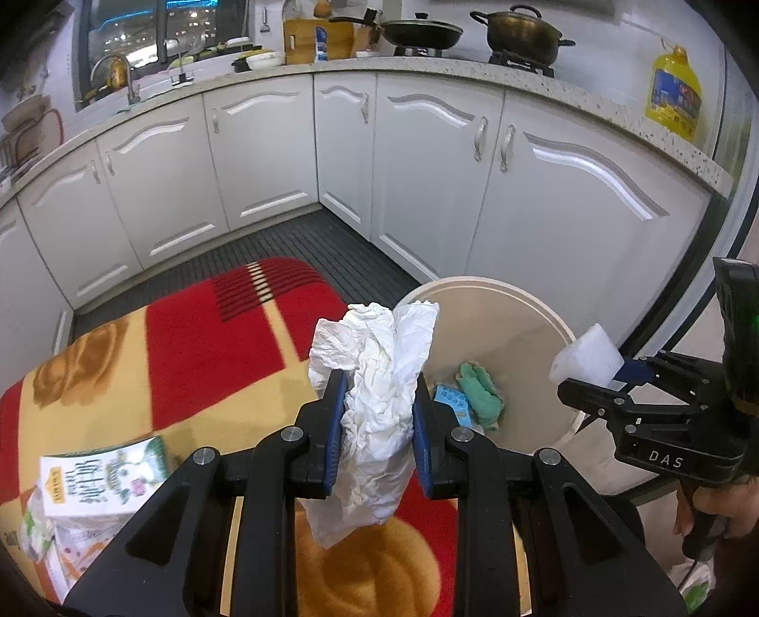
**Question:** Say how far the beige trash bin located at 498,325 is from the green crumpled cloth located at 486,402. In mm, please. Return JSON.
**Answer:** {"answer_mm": 140}

